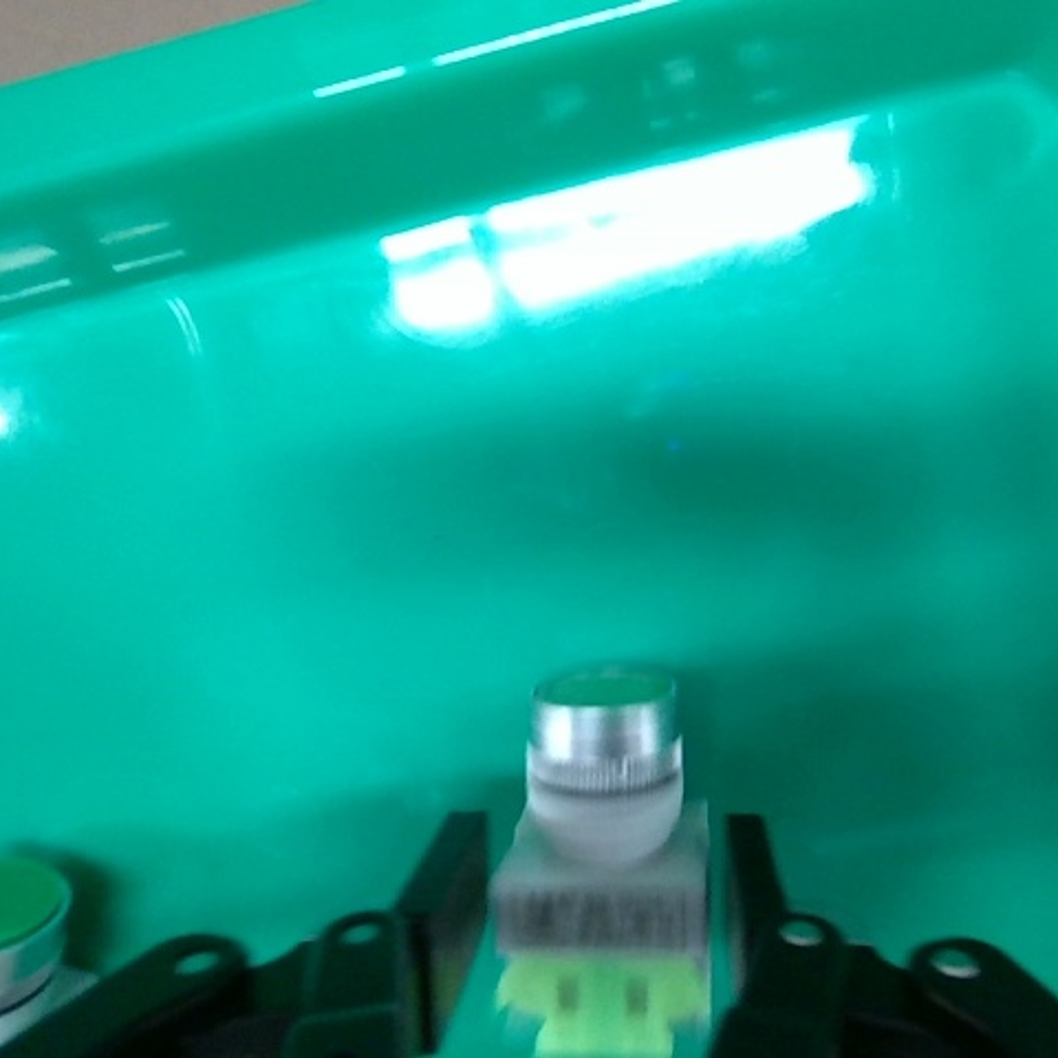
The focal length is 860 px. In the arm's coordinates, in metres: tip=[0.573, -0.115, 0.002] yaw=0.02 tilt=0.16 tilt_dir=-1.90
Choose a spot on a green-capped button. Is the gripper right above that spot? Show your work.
Green-capped button: at (602, 827)
Spot straight below the gripper: (603, 861)
Gap right in the picture ~ 0.003 m
Gap up in the picture ~ 0.021 m
Picture right, in the arm's axes = (cos(yaw), sin(yaw)) = (cos(0.02), sin(0.02)) = (1.000, 0.020)
Picture up, in the arm's axes = (-sin(yaw), cos(yaw)) = (-0.020, 1.000)
Move = gap right * picture right + gap up * picture up = 0.003 * (1.000, 0.020) + 0.021 * (-0.020, 1.000) = (0.003, 0.021) m
Target = tip + move = (0.573, -0.115) + (0.003, 0.021) = (0.576, -0.094) m
Distance to move = sqrt(0.003**2 + 0.021**2) = 0.021 m
Lined up (within 0.02 m)? 0.021 >= 0.02, so no
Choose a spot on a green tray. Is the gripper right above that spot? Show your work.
Green tray: at (827, 441)
Spot straight below the gripper: (603, 861)
Gap right in the picture ~ 0.042 m
Gap up in the picture ~ 0.079 m
Picture right, in the arm's axes = (cos(yaw), sin(yaw)) = (cos(0.02), sin(0.02)) = (1.000, 0.020)
Picture up, in the arm's axes = (-sin(yaw), cos(yaw)) = (-0.020, 1.000)
Move = gap right * picture right + gap up * picture up = 0.042 * (1.000, 0.020) + 0.079 * (-0.020, 1.000) = (0.040, 0.080) m
Target = tip + move = (0.573, -0.115) + (0.040, 0.080) = (0.613, -0.035) m
Distance to move = sqrt(0.040**2 + 0.080**2) = 0.089 m
Lined up (within 0.02 m)? 0.089 >= 0.02, so no
